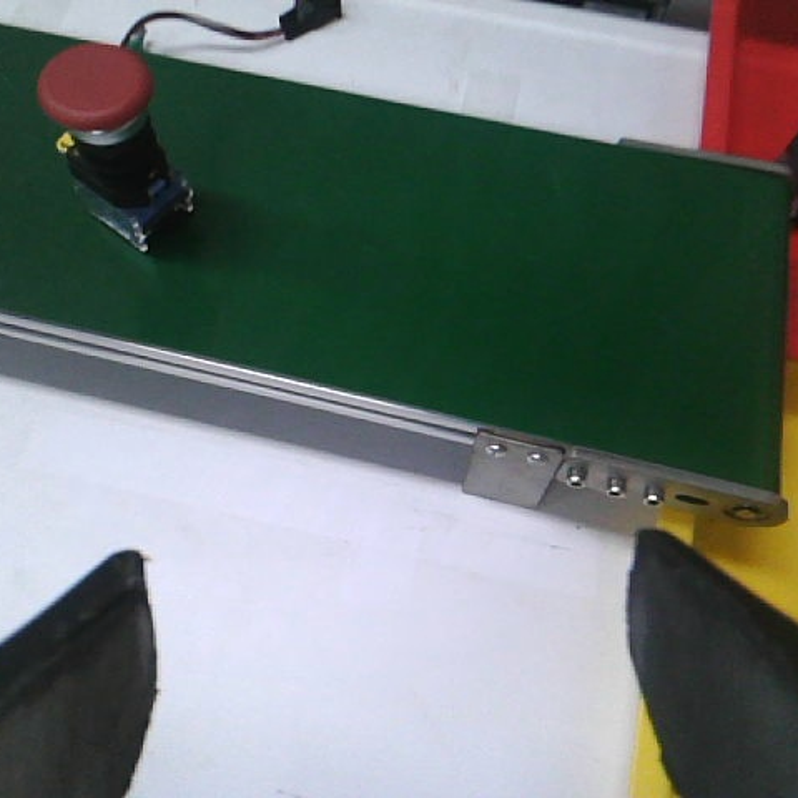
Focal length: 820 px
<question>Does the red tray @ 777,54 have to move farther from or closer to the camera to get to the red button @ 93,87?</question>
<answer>closer</answer>
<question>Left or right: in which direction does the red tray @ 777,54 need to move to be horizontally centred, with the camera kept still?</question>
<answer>left</answer>
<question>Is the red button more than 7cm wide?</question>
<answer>no</answer>
